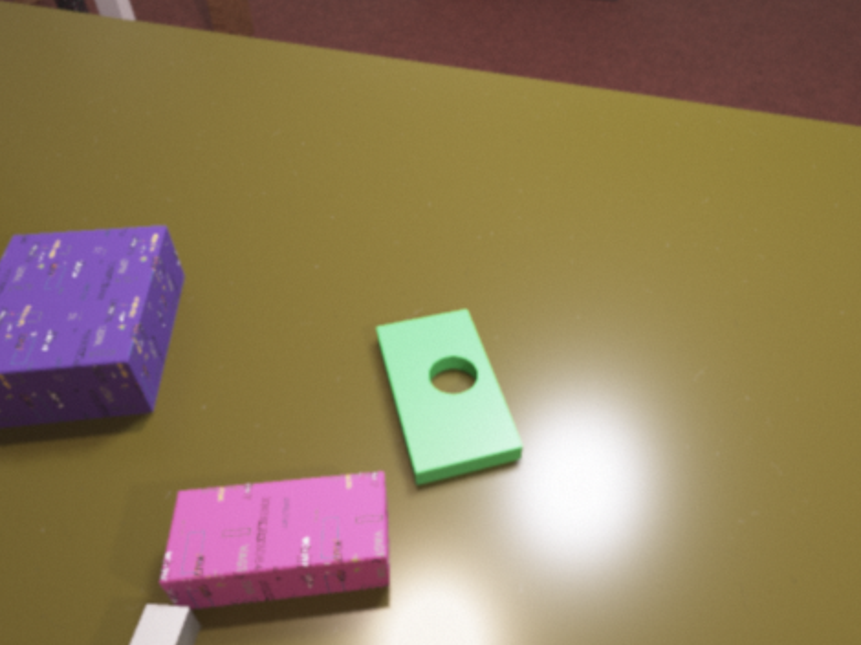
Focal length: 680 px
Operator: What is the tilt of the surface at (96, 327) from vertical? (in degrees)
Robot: Approximately 90°.
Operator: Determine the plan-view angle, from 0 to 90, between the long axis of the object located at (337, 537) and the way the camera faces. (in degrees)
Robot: Approximately 87°.
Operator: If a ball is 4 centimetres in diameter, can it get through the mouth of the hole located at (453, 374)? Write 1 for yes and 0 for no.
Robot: 0
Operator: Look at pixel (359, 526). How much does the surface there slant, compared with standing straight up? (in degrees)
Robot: Approximately 90°.
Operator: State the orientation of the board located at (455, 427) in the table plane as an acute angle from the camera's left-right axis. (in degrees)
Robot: Approximately 76°.
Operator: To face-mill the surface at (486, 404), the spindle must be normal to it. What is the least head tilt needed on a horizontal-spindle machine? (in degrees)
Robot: Approximately 90°.
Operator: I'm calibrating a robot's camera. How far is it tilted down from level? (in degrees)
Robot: Approximately 46°.
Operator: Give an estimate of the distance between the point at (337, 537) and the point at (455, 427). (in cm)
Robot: Approximately 9 centimetres.
